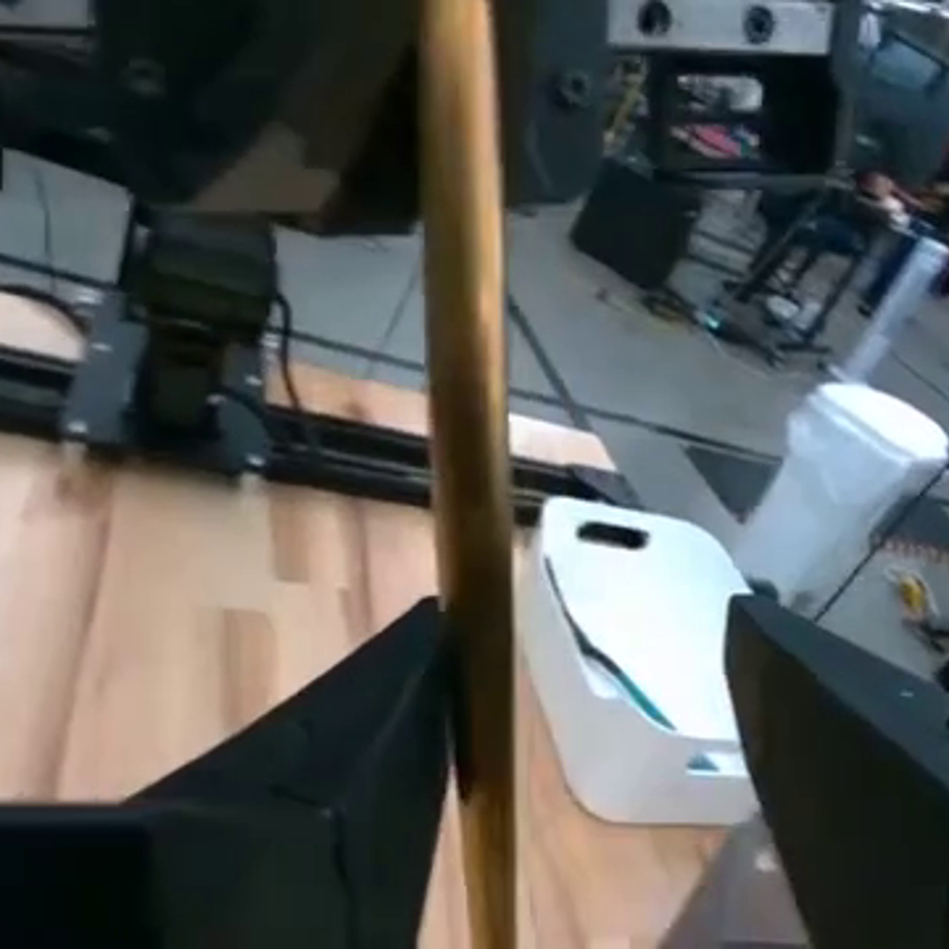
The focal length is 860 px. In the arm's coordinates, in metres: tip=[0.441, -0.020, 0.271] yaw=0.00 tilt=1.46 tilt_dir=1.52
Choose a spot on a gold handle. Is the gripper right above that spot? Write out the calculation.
Gold handle: at (454, 370)
Where the gripper would land: below the picture
Error right in the picture ≈ -0.031 m
Error up in the picture ≈ -0.009 m, ignoring height (the point only appears above the landing spot because of the viewpoint)
Picture right, in the arm's axes = (cos(yaw), sin(yaw)) = (cos(0.00), sin(0.00)) = (1.000, 0.000)
Picture up, in the arm's axes = (-sin(yaw), cos(yaw)) = (0.000, 1.000)
Move = error right × picture right + error up × picture up = -0.031 × (1.000, 0.000) + (-0.009) × (0.000, 1.000) = (-0.031, -0.009) m
New position = tip + move = (0.441, -0.020) + (-0.031, -0.009) = (0.410, -0.029) m
Distance to move = √((-0.031)² + (-0.009)²) = 0.032 m
Lined up (within 0.02 m)? 0.032 ≥ 0.02, so no
